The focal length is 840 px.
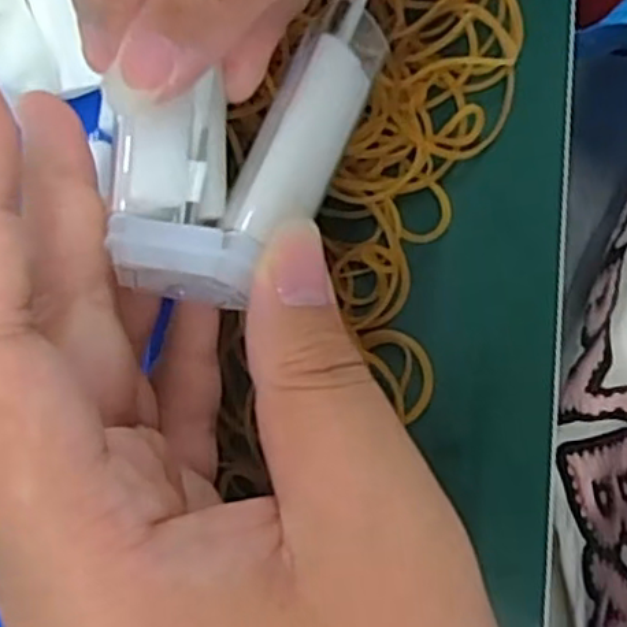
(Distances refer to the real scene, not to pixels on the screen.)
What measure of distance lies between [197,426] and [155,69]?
0.083 metres

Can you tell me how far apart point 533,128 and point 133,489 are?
198 millimetres

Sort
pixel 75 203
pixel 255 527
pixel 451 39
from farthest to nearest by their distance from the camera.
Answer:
pixel 451 39 > pixel 75 203 > pixel 255 527

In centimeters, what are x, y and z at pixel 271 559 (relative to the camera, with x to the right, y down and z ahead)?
(-0.7, 4.0, 13.9)

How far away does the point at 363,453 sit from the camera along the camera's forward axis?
145 mm

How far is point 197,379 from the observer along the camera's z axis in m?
0.195

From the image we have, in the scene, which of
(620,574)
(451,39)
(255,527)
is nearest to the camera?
(255,527)

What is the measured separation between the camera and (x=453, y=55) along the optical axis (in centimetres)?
27.3

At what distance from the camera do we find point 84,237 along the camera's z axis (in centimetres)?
16.2

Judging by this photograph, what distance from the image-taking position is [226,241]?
0.159 meters

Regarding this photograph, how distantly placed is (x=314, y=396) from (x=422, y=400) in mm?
102

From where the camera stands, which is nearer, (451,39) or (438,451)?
(438,451)

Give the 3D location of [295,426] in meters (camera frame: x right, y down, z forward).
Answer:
(-0.004, 0.020, 0.150)

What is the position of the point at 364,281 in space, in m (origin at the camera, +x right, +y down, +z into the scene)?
(0.015, -0.010, 0.257)

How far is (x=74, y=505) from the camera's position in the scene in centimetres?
12.3

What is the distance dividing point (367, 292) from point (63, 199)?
0.376 ft

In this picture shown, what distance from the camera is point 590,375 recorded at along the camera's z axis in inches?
9.85

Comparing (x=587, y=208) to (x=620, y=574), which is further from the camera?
(x=587, y=208)

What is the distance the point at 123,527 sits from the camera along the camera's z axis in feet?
0.415

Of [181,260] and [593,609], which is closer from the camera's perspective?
[181,260]

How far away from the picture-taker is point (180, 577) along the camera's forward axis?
0.416 ft

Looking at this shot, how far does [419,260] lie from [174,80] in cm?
12.7

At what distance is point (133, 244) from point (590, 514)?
0.179 m
